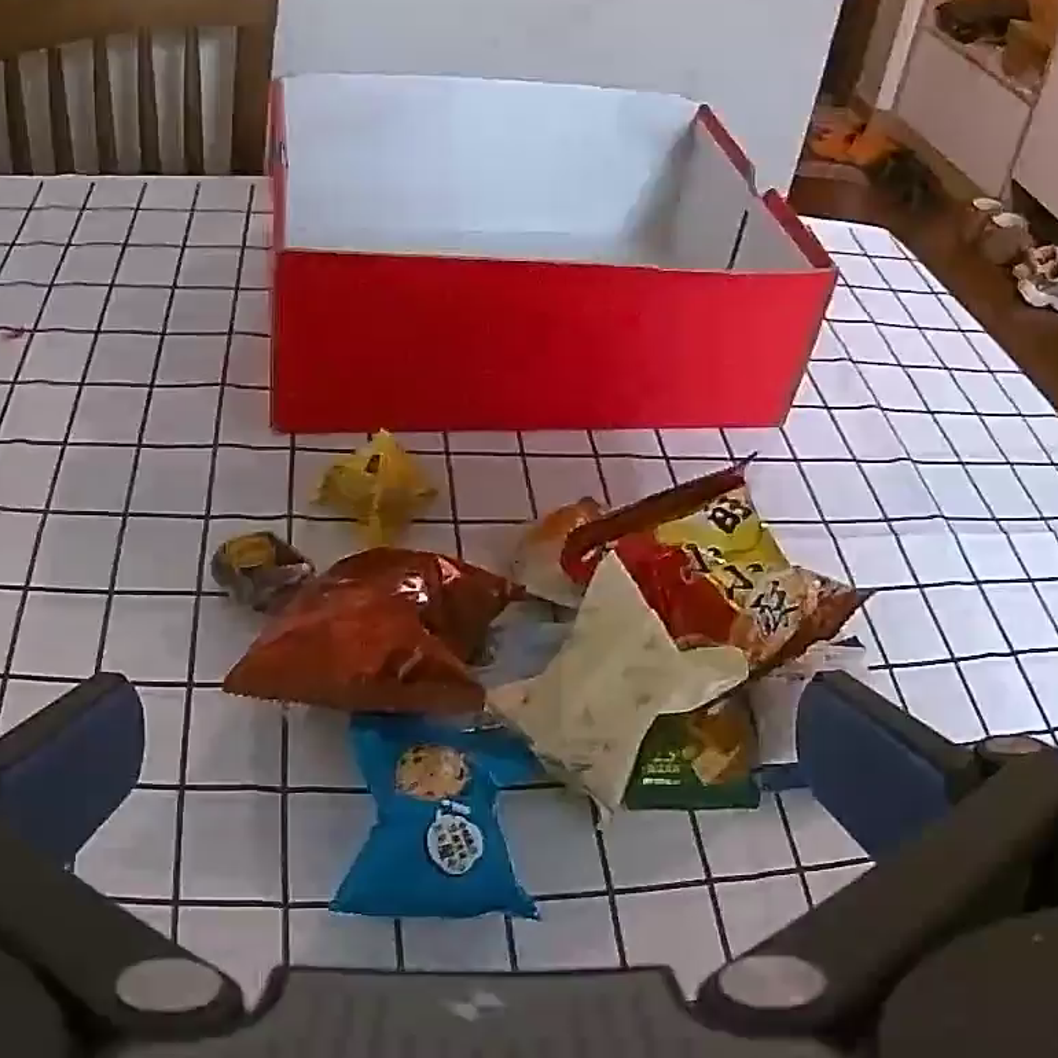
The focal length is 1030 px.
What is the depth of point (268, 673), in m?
0.34
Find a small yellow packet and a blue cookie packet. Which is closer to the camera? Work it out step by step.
Small yellow packet: pixel (371, 484), depth ≈ 44.1 cm
Blue cookie packet: pixel (432, 856), depth ≈ 31.5 cm
Depths: 31.5 < 44.1
Closer: blue cookie packet
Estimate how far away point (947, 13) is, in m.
2.74
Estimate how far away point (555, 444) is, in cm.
53.4
